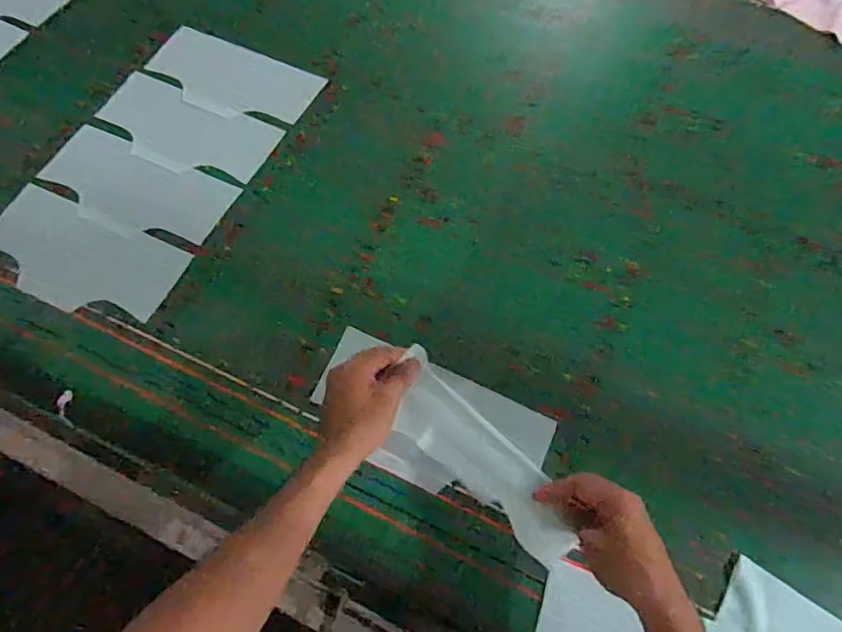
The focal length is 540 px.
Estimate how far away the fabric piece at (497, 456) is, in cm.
60.4
